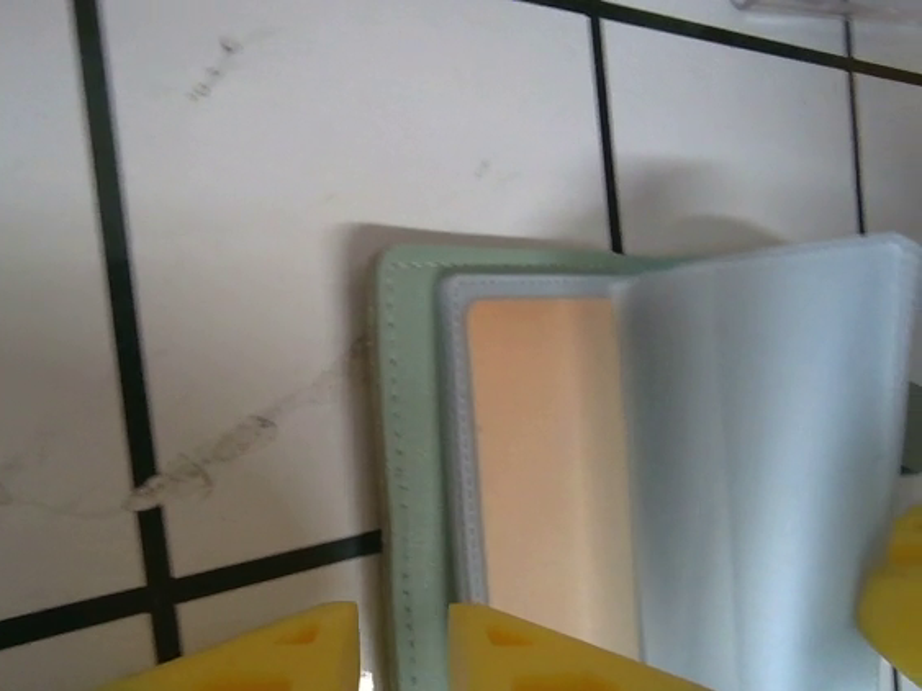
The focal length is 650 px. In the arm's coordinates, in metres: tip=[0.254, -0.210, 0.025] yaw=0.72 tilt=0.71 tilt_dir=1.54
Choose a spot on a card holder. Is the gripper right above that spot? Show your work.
Card holder: pixel (413, 493)
Spot straight below the gripper: (351, 603)
Error right in the picture ~ 0.009 m
Error up in the picture ~ 0.019 m
Picture right, in the arm's axes = (cos(yaw), sin(yaw)) = (cos(0.72), sin(0.72)) = (0.752, 0.659)
Picture up, in the arm's axes = (-sin(yaw), cos(yaw)) = (-0.659, 0.752)
Move = error right * picture right + error up * picture up = 0.009 * (0.752, 0.659) + 0.019 * (-0.659, 0.752) = (-0.006, 0.020) m
Target = tip + move = (0.254, -0.210) + (-0.006, 0.020) = (0.248, -0.190) m
Distance to move = sqrt((-0.006)**2 + 0.020**2) = 0.021 m
Lined up (within 0.02 m)? 0.021 >= 0.02, so no
